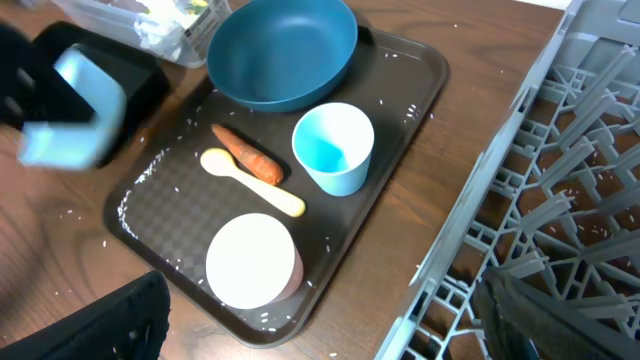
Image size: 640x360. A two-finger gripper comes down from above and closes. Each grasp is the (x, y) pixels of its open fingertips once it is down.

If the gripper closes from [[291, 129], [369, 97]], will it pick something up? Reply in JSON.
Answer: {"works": false, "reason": "slips"}

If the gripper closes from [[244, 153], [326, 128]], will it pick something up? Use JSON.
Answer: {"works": false, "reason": "finger_hits_object"}

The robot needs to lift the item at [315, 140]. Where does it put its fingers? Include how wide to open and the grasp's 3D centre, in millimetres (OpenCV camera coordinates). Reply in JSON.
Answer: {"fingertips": [[298, 173], [381, 151]], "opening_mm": 90, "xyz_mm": [24, -17, 343]}

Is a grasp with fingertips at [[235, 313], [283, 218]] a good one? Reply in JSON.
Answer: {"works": true}

